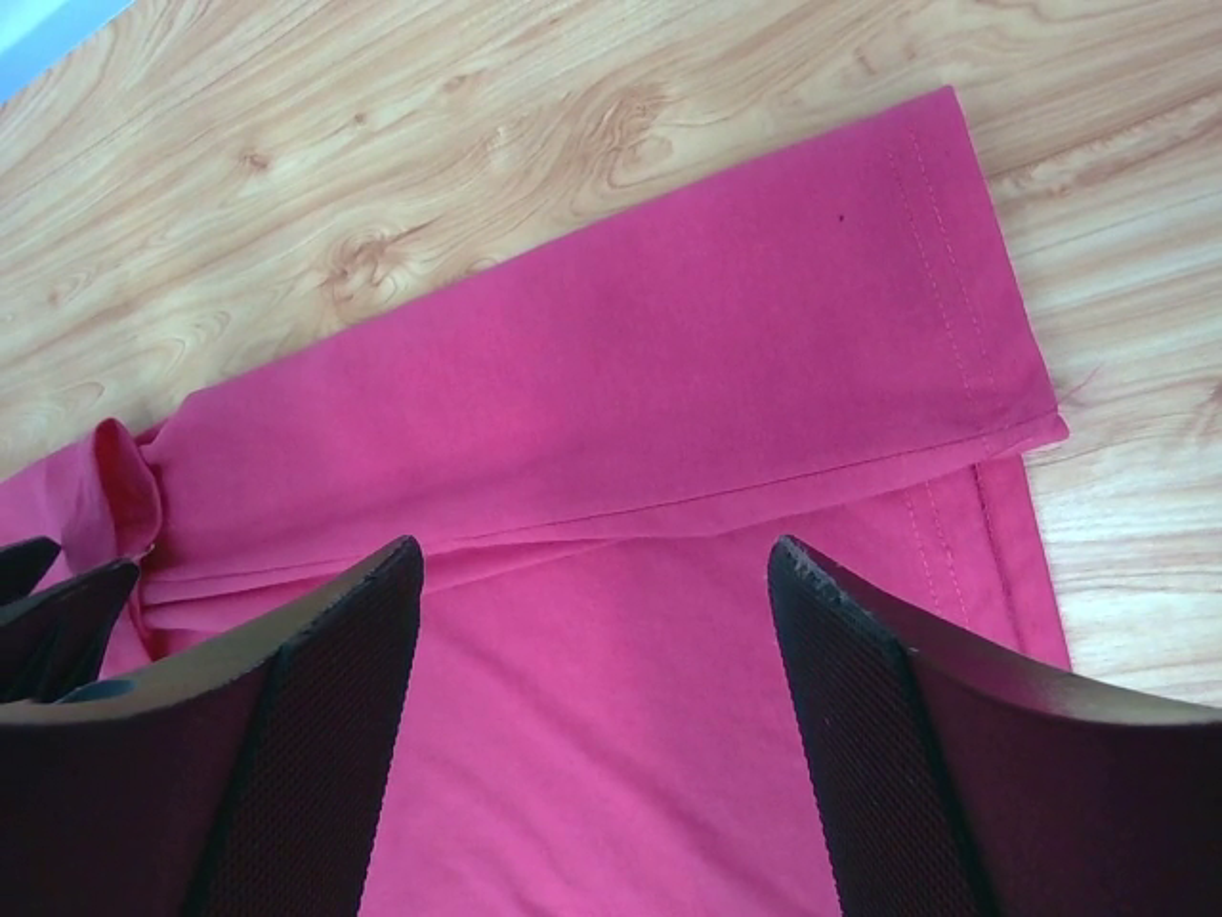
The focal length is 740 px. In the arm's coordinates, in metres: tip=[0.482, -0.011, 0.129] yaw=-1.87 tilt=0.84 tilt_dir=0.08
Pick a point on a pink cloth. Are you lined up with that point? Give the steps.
Pink cloth: pixel (787, 344)
Spot straight below the gripper: (718, 489)
Offset right in the picture ≈ 0.020 m
Offset up in the picture ≈ 0.046 m
Picture right, in the arm's axes = (cos(yaw), sin(yaw)) = (cos(-1.87), sin(-1.87)) = (-0.295, -0.956)
Picture up, in the arm's axes = (-sin(yaw), cos(yaw)) = (0.956, -0.295)
Move = offset right × picture right + offset up × picture up = 0.020 × (-0.295, -0.956) + 0.046 × (0.956, -0.295) = (0.038, -0.033) m
Goal = tip + move = (0.482, -0.011) + (0.038, -0.033) = (0.520, -0.044) m
Distance to move = √(0.038² + (-0.033)²) = 0.050 m
Lined up (within 0.02 m)? 0.050 ≥ 0.02, so no
